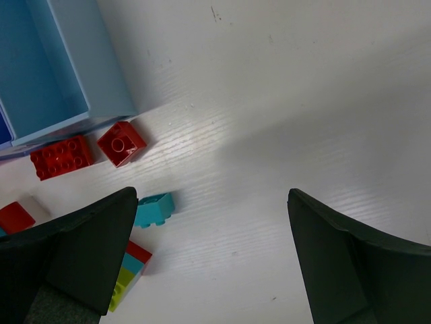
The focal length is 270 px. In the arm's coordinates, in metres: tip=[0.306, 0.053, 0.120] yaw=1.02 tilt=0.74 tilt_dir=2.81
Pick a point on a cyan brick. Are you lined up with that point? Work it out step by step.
Cyan brick: at (154, 208)
Where the gripper would land, going straight down: (238, 164)
Gap right in the image ≈ -0.073 m
Gap up in the image ≈ -0.038 m
Image right, in the arm's axes = (cos(yaw), sin(yaw)) = (cos(1.02), sin(1.02)) = (0.523, 0.852)
Image up, in the arm's axes = (-sin(yaw), cos(yaw)) = (-0.852, 0.523)
Move = gap right × image right + gap up × image up = -0.073 × (0.523, 0.852) + (-0.038) × (-0.852, 0.523) = (-0.006, -0.082) m
Target = tip + move = (0.306, 0.053) + (-0.006, -0.082) = (0.300, -0.029) m
Distance to move = √((-0.006)² + (-0.082)²) = 0.082 m
Lined up (within 0.02 m)? 0.082 ≥ 0.02, so no
